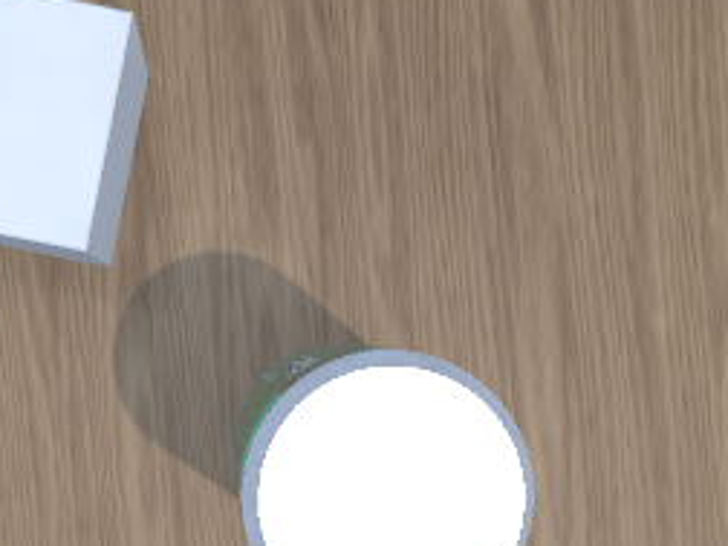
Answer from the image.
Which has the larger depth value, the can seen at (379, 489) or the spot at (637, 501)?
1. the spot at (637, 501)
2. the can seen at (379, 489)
1
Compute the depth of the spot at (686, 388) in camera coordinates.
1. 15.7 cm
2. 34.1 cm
2
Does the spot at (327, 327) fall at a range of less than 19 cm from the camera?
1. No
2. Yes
1
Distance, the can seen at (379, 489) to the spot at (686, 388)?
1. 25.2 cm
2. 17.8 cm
2
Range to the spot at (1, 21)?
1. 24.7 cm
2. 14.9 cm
1
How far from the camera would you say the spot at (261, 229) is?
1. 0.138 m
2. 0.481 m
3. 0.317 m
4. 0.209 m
3
